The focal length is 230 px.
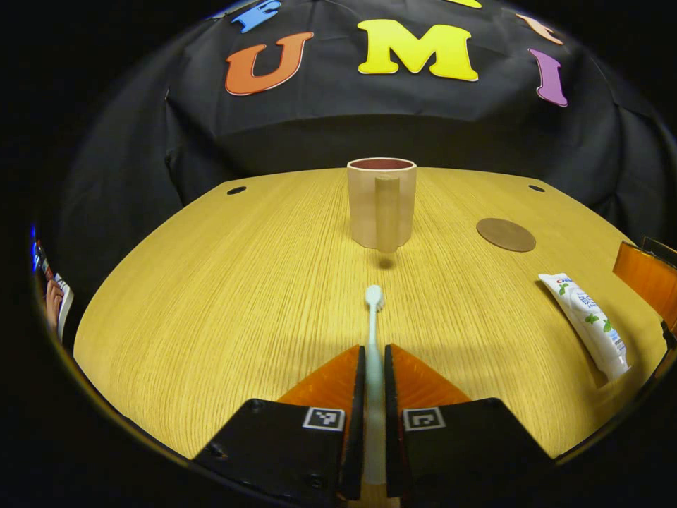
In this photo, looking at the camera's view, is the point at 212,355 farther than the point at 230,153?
No

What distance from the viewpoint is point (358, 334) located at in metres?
0.164

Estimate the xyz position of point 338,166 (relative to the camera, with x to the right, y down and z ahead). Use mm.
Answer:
(-9, -267, 570)

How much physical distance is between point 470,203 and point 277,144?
0.508 metres

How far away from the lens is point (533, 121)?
36.4 centimetres

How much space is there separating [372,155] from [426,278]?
465 millimetres

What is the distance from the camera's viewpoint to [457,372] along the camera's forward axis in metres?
0.121

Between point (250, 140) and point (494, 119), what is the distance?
68.2 cm

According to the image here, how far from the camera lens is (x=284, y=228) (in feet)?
1.027

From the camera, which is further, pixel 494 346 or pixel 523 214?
pixel 523 214

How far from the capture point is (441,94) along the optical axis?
0.399m

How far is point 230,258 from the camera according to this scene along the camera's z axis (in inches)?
10.56

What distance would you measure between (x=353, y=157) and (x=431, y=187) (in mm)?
251

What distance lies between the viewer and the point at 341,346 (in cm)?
15.7

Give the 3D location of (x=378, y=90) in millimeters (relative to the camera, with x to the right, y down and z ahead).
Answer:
(75, -477, 428)

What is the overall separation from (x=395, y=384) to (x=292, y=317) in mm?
115

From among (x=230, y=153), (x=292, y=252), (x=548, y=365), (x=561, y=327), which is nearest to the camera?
(x=548, y=365)

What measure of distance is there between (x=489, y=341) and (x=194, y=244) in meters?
0.405

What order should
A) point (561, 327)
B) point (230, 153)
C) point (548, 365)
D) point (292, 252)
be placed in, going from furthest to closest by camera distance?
1. point (230, 153)
2. point (292, 252)
3. point (561, 327)
4. point (548, 365)

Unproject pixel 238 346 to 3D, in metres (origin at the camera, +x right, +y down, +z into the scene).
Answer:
(-0.089, 0.086, 0.164)

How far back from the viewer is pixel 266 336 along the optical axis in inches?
6.70

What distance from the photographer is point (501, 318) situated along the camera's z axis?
14.7 cm
